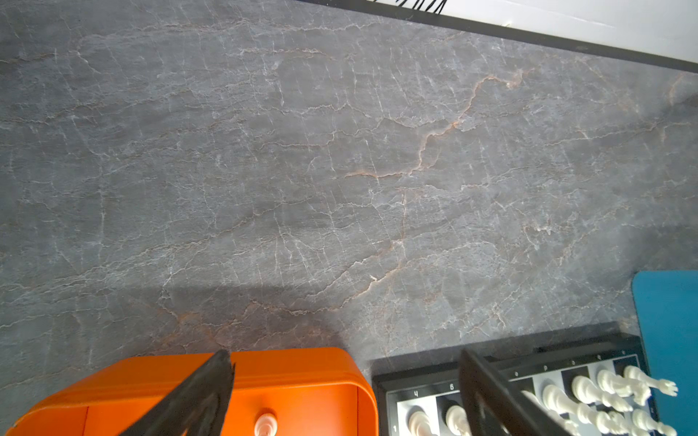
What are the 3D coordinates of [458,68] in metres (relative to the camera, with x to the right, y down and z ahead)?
(0.127, -0.163, 0.277)

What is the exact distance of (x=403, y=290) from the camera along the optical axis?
220 millimetres

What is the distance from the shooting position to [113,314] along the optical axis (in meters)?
0.174

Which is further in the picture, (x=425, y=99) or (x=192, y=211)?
(x=425, y=99)

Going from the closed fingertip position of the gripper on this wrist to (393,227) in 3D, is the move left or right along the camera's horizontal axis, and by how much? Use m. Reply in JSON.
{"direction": "right", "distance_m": 0.044}

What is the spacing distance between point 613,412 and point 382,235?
0.258m

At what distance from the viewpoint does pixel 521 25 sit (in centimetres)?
33.1

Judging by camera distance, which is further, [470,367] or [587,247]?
[587,247]

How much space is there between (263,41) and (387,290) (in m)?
0.249

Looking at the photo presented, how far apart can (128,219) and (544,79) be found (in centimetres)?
45.8

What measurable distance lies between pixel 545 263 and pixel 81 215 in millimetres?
414

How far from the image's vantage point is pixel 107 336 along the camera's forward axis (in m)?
0.171

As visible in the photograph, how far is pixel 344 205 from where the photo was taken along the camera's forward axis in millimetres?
222

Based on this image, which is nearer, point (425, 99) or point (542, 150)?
point (425, 99)

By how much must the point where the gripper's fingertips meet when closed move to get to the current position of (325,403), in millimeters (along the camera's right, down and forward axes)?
(-16, 80, 94)

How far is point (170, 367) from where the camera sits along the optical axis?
153 millimetres

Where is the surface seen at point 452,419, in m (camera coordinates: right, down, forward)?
(0.081, 0.142, 0.187)

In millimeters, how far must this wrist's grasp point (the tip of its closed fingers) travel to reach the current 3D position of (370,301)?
121

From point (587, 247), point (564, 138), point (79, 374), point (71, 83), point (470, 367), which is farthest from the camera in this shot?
point (564, 138)

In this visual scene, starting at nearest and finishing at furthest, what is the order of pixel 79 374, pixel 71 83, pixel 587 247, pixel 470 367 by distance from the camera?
pixel 470 367
pixel 79 374
pixel 71 83
pixel 587 247

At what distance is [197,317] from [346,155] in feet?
0.575

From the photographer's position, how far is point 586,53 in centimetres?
32.8

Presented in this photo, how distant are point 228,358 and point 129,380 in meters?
0.097

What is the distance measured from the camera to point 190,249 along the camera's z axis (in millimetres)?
191

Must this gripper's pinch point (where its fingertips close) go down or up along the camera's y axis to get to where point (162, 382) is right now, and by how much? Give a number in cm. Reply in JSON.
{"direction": "down", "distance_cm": 3.2}

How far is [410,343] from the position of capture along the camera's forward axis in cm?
21.3

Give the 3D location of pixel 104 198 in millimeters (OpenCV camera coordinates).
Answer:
(-184, -16, 185)
